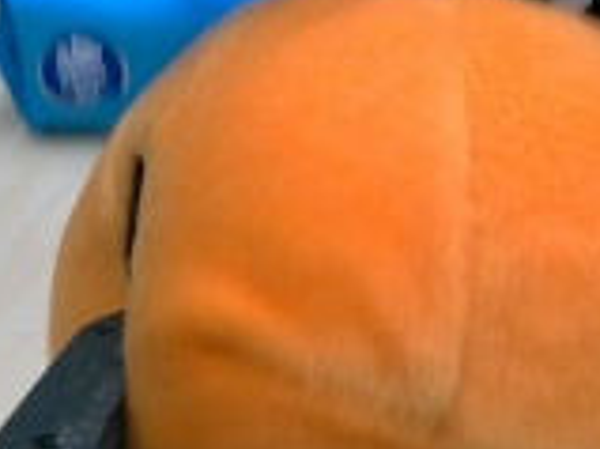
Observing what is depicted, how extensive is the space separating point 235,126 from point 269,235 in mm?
11

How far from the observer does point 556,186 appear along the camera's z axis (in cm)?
6.7

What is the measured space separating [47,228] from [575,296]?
25.5 cm

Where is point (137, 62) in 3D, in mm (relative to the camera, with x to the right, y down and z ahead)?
(-61, -61, 321)

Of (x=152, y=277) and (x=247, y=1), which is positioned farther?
(x=247, y=1)

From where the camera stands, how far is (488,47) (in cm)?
7.3

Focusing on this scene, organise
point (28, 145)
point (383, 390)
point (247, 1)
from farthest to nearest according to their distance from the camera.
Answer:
1. point (28, 145)
2. point (247, 1)
3. point (383, 390)

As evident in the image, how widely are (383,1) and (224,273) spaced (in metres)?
0.03

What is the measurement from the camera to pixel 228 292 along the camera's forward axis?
0.07m

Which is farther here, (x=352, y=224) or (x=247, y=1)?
(x=247, y=1)

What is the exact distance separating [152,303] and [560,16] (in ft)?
0.15

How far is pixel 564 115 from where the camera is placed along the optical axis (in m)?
0.07

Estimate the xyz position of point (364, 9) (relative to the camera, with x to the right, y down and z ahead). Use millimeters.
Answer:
(6, -19, 77)

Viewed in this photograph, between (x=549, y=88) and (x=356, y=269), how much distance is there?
0.076 ft

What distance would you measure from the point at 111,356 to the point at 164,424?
16 millimetres

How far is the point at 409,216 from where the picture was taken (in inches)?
2.59

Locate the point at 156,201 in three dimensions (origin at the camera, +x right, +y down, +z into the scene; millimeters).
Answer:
(-13, -2, 77)

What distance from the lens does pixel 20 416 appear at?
7.2cm

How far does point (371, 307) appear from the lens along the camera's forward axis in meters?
0.06

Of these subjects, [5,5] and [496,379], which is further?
[5,5]

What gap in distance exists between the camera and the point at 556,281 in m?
0.07

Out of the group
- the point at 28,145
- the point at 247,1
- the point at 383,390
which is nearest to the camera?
the point at 383,390

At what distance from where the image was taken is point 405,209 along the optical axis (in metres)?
0.07
